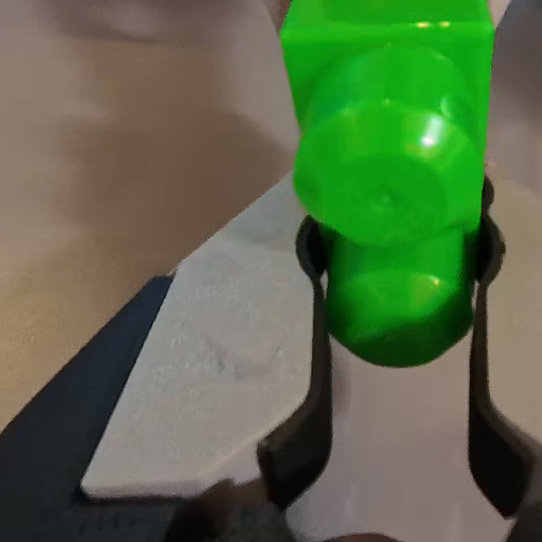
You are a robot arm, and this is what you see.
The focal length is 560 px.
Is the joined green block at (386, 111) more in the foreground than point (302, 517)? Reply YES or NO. YES
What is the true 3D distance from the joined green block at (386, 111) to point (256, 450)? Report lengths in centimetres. The 3D distance between the joined green block at (386, 111) and point (256, 450) comes to 4.5 cm.
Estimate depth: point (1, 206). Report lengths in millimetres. Measured from the camera, point (1, 206) is 202 mm away.
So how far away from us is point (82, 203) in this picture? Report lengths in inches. Seen from the camera, point (82, 203) lies at a depth of 8.1 in.
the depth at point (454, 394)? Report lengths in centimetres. Point (454, 394) sits 19.2 cm from the camera.
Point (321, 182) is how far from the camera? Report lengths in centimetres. In camera coordinates, point (321, 182) has a depth of 7.8 cm.
